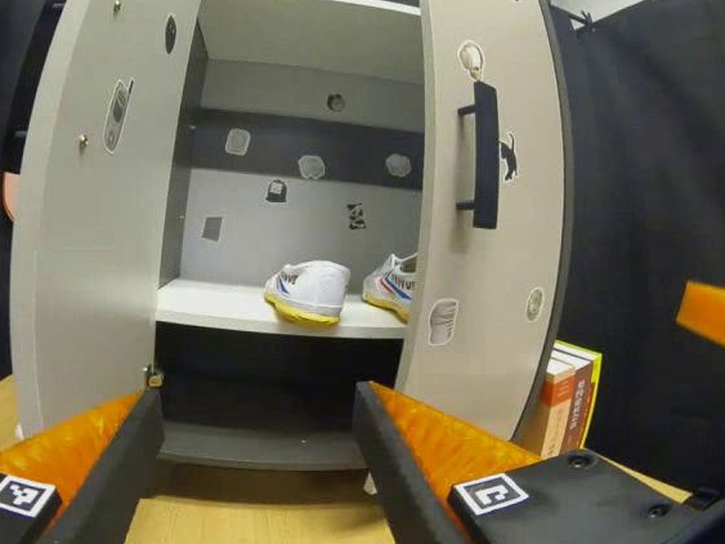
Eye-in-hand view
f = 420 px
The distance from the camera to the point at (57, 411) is 18.2 cm.
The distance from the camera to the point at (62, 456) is 8.3 cm.
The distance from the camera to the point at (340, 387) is 80.5 cm.
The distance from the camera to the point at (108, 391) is 27.9 cm.
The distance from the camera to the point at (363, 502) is 57.3 cm.
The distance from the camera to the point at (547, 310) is 48.2 cm.
